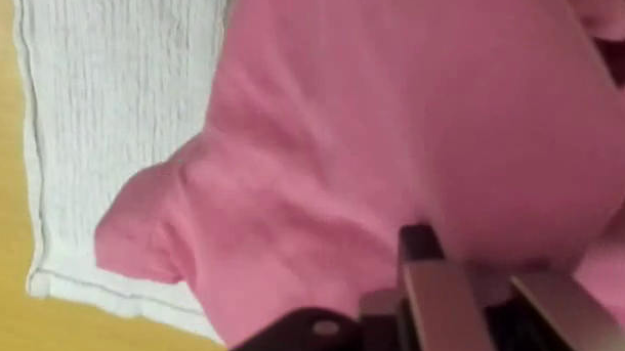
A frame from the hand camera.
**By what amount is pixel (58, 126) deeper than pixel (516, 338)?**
approx. 25.4 centimeters

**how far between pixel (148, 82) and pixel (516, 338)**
approx. 26.6 centimeters

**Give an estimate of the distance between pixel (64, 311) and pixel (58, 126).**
approx. 12.3 centimeters

